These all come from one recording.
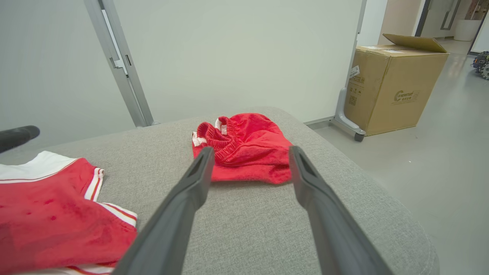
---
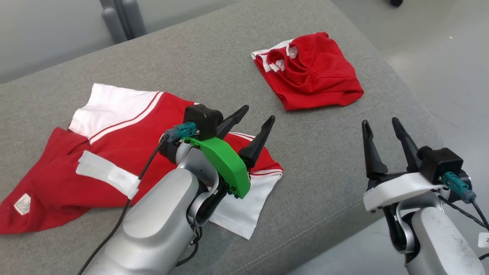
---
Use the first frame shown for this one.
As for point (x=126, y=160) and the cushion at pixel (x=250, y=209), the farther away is point (x=126, y=160).
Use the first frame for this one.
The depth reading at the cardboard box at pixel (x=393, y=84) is 83.7 cm.
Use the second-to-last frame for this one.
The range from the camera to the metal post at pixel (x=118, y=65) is 58.5 cm.
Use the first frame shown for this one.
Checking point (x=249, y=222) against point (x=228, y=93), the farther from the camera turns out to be point (x=228, y=93).
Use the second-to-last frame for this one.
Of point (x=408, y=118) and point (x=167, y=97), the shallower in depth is point (x=167, y=97).
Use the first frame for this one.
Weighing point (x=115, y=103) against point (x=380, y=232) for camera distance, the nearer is point (x=380, y=232).
